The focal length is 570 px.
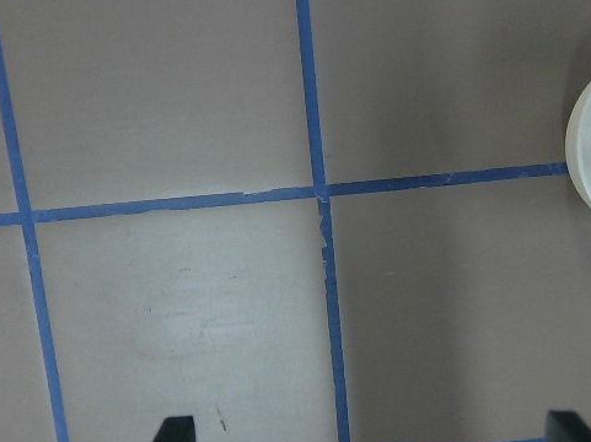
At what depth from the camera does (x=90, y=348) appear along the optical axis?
0.485m

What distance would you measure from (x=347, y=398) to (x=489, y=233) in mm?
184

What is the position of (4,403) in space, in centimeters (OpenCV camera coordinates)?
(-24.6, 15.5, 49.4)

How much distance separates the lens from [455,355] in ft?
1.569

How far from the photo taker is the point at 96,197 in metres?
0.466

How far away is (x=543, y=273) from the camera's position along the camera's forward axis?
1.529 feet

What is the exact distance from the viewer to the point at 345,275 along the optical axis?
0.470 meters

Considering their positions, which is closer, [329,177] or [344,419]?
[329,177]

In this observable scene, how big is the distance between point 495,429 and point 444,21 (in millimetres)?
345

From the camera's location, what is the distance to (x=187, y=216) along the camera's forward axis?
18.37 inches

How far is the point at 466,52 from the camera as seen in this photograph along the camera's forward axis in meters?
0.441

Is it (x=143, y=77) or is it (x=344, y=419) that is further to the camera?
(x=344, y=419)

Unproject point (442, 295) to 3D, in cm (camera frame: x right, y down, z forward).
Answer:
(12.3, 6.2, 47.1)

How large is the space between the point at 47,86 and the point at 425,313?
1.161 feet

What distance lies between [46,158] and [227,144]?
14.5 cm

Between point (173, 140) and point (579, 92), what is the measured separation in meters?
0.325

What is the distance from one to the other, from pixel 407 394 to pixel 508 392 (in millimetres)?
87

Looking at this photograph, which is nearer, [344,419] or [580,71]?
[580,71]

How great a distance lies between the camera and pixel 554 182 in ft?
1.494

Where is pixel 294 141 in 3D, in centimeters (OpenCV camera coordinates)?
(-0.1, -6.3, 45.5)

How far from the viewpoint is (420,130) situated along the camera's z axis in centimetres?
45.1
